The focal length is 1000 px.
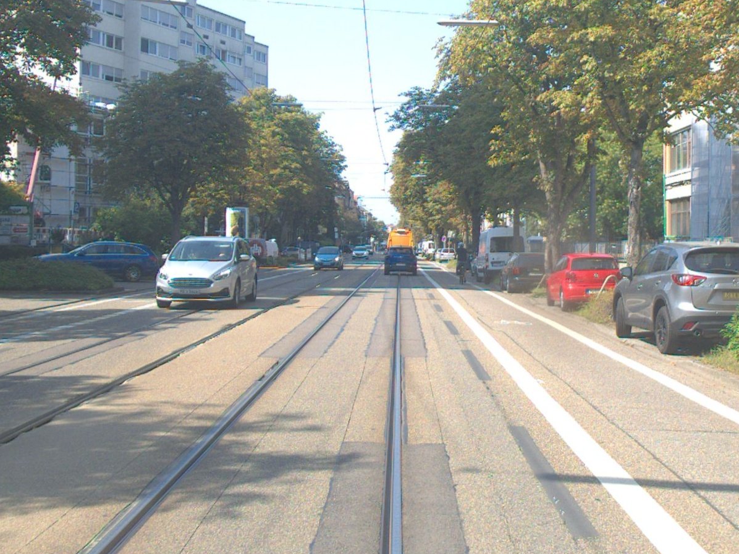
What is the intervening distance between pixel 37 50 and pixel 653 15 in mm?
17694

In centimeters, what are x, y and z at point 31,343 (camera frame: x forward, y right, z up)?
(1542, -504, -93)

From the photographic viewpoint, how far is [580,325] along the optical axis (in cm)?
1987

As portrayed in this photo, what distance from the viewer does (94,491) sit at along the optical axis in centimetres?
621

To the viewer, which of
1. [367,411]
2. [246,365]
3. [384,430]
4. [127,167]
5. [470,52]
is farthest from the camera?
[127,167]

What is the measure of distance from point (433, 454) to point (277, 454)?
3.66ft

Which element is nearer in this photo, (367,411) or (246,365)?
(367,411)

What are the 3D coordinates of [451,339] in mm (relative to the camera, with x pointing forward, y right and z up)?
(16067, 1329, -958)

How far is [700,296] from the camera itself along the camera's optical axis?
1447 centimetres

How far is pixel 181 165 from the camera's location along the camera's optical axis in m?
53.5

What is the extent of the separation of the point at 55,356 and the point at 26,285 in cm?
1602

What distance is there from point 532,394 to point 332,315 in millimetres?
11343

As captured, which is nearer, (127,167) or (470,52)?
(470,52)

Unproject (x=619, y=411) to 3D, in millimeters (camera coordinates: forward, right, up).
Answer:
(9402, 2381, -1217)

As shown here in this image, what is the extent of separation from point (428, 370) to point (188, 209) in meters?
56.1

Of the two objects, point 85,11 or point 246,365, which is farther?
point 85,11

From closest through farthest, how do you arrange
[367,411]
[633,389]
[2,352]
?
[367,411] < [633,389] < [2,352]

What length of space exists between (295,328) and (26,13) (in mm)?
14635

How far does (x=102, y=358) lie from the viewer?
43.2ft

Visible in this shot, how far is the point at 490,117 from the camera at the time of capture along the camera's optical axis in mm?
40213

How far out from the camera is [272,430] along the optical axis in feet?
27.0

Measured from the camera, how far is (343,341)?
15464 mm

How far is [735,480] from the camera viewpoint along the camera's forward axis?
657 cm
